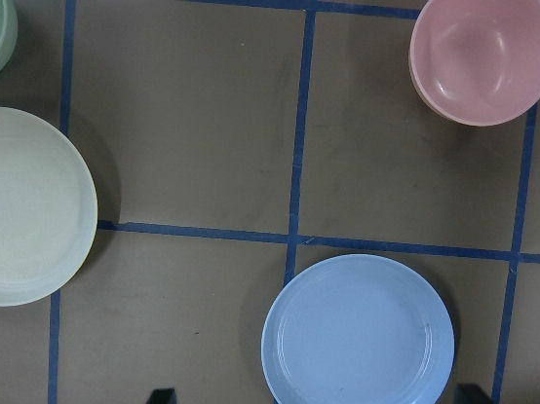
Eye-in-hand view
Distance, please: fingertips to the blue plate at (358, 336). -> 34.5 centimeters
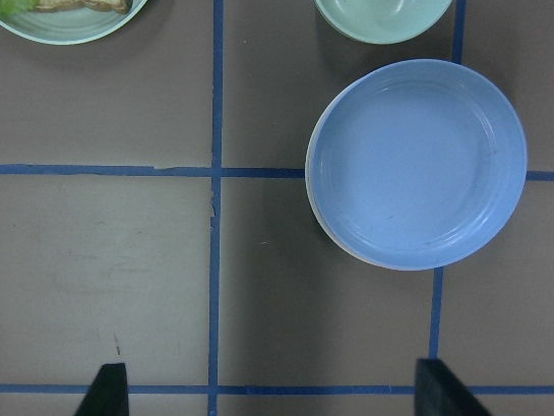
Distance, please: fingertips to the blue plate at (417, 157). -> 38.7 centimeters
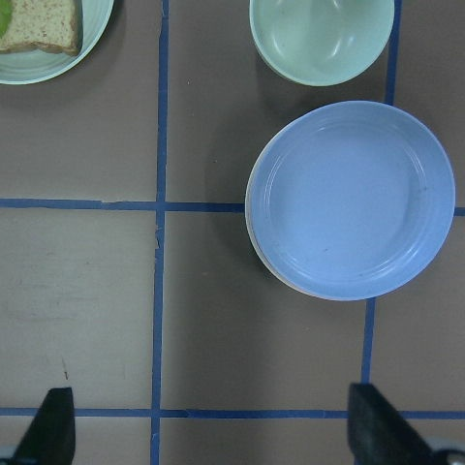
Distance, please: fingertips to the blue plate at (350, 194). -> 38.8 centimeters
